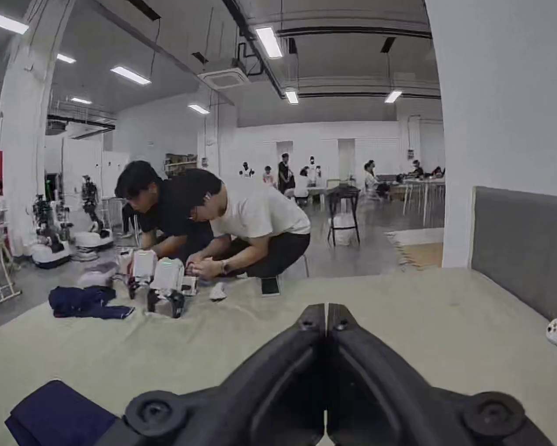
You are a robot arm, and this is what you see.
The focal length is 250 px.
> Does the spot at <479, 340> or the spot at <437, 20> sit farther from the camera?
the spot at <437, 20>
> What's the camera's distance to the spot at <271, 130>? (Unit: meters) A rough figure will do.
Roughly 7.6 m from the viewpoint.
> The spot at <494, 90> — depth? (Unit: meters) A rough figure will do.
Its depth is about 0.7 m.
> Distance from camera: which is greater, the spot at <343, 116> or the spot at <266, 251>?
Probably the spot at <343, 116>.
